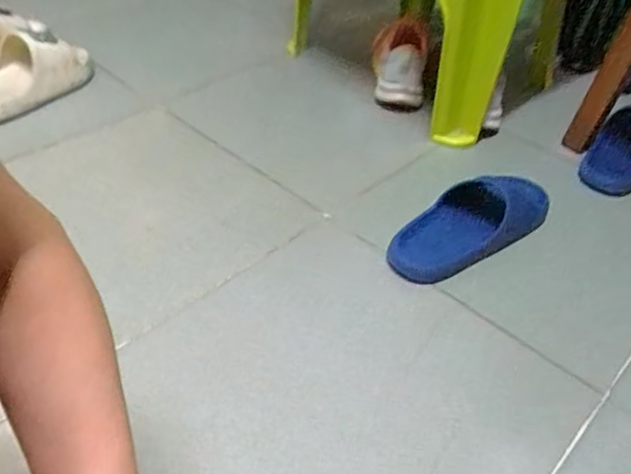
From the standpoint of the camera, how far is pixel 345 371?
2.094 feet

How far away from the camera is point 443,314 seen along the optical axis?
70.7 centimetres

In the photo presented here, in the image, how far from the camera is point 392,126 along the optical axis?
115.5cm

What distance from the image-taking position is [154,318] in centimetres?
67.2

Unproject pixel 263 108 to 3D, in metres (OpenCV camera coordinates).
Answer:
(-0.114, -0.284, 1.302)

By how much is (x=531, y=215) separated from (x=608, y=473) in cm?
37.6

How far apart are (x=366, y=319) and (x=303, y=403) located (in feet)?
0.453

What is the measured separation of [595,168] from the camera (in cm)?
96.2

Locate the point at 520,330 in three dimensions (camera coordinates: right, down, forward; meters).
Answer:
(0.240, 0.110, 0.689)

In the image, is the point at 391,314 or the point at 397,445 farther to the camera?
the point at 391,314

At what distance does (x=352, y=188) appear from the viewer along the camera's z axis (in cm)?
97.3

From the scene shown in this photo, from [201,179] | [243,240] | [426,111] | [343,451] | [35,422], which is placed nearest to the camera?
[35,422]

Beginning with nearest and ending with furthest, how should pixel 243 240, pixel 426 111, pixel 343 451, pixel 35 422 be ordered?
1. pixel 35 422
2. pixel 343 451
3. pixel 243 240
4. pixel 426 111

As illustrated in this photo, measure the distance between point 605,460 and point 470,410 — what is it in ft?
0.431

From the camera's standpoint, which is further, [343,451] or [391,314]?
[391,314]

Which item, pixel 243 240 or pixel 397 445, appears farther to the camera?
pixel 243 240

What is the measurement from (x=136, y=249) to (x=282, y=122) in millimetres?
577

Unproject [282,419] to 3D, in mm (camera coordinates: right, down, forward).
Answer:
(-33, 183, 588)

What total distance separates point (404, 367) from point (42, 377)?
0.436 meters

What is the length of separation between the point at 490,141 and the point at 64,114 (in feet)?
2.487

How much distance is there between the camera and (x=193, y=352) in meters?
0.641

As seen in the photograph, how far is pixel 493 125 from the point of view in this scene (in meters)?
1.016

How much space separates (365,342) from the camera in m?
0.670
